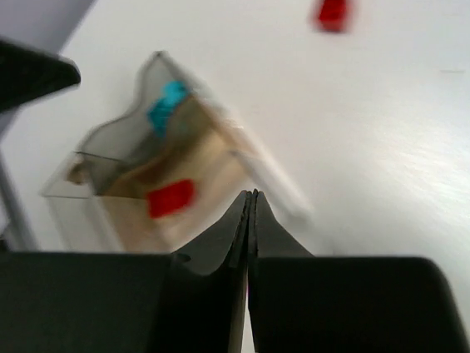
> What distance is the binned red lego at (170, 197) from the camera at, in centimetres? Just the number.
36.9
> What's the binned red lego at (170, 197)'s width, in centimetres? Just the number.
3.3
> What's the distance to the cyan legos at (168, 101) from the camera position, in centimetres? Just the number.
37.8
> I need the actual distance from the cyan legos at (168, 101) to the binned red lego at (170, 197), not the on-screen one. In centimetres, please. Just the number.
11.1
